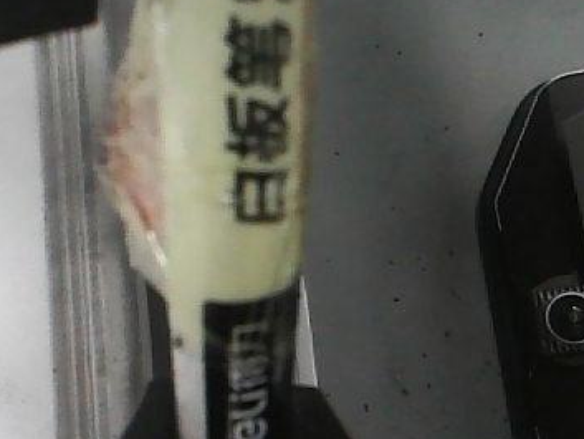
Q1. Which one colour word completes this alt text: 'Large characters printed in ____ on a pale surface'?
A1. Black

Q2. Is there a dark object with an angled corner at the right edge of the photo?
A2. Yes, a dark object with an angled corner is at the right edge.

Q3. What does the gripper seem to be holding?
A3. It seems to be holding a whiteboard marker with a pale yellow and black barrel.

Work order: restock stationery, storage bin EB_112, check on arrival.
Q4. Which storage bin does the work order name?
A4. Bin EB_112

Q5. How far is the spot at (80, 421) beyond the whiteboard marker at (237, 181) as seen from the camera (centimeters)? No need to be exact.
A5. 10

